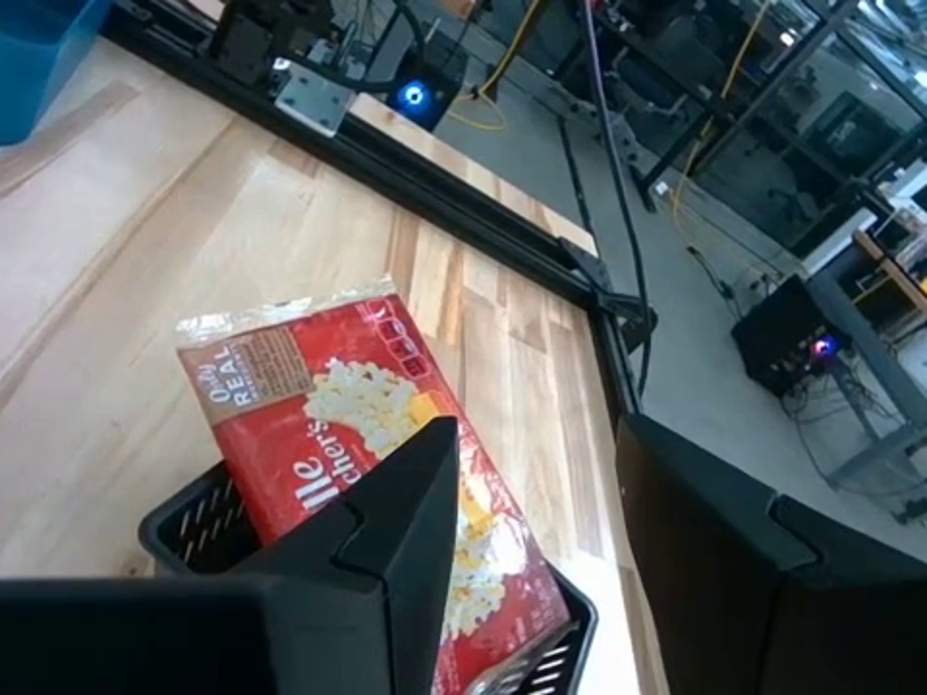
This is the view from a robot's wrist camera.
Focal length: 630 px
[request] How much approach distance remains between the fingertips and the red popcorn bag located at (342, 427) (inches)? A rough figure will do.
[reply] Approximately 4 in.
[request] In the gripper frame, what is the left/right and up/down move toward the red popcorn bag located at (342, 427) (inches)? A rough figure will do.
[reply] Left 3 in; down 2 in.
